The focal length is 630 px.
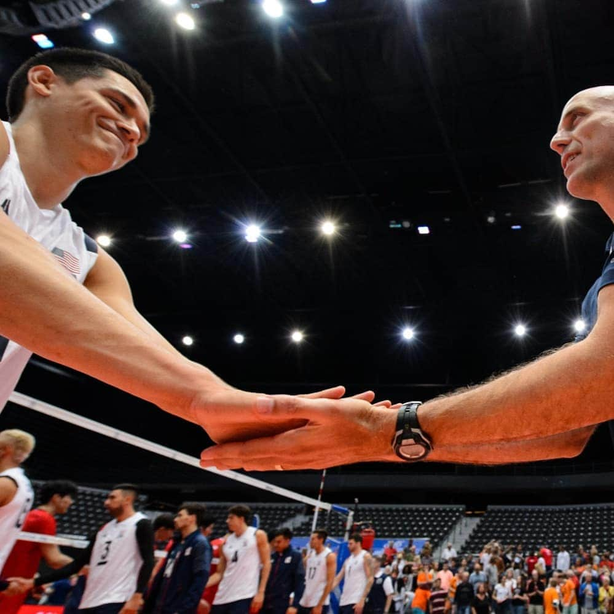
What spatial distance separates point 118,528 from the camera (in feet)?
18.1

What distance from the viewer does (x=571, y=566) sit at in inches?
675

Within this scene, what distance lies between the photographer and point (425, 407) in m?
1.63

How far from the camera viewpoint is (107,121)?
1726 millimetres

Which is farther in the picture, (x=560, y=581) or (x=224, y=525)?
(x=224, y=525)

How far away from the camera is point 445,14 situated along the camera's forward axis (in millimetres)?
8695

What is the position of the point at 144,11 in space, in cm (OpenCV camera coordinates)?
(-232, -422, 899)

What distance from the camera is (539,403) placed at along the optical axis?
1.51m

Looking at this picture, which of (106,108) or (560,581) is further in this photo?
(560,581)

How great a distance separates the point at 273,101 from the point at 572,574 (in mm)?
11807

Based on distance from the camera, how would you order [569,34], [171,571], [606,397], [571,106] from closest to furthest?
1. [606,397]
2. [571,106]
3. [171,571]
4. [569,34]

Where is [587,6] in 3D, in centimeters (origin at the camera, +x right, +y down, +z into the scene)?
(375, -401, 839)

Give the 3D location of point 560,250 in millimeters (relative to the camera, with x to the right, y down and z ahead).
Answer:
(5679, -1268, 14086)

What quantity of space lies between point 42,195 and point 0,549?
2.90 m

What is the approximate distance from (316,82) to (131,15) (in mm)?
2941

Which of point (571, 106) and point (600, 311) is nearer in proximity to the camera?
point (600, 311)

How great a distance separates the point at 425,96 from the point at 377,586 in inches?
338

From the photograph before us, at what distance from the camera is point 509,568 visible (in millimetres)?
14805

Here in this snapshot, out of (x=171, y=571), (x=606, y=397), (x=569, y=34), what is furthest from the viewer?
(x=569, y=34)

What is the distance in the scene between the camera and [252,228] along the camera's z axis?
1440 cm

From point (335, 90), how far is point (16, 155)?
9.28m

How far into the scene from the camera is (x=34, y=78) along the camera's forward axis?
174 centimetres

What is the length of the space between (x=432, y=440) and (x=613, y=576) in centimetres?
1406
